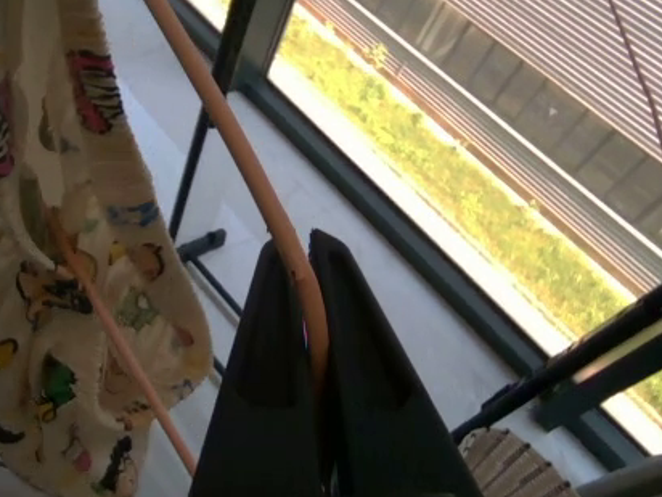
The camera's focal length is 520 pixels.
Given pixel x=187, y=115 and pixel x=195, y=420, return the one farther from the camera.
Pixel x=187, y=115
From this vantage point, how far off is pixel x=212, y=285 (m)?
1.21 m
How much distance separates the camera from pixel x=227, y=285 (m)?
1.22 m
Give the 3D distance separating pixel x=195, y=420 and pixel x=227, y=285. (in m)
0.32 m
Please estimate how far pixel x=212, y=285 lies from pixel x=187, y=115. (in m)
0.58 m
